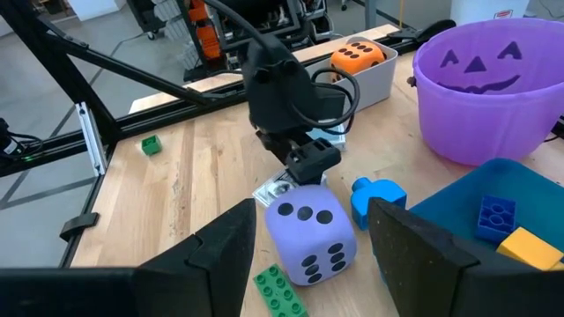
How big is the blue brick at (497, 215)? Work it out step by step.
Real size ≈ 5.1 cm
Edge pixels: (493, 242), (501, 198)
Size in pixels = √((501 − 493)² + (242 − 198)²) = 45 px
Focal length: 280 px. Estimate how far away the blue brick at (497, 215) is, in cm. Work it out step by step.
Distance from the camera = focal length × real size ÷ size in pixels = 280 × 5.1 ÷ 45 = 31.7 cm
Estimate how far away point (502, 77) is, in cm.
41.3
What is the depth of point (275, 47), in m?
0.26
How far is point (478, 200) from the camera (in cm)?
32.9
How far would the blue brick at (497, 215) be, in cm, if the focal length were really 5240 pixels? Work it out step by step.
Distance from the camera = focal length × real size ÷ size in pixels = 5240 × 5.1 ÷ 45 = 593.9 cm
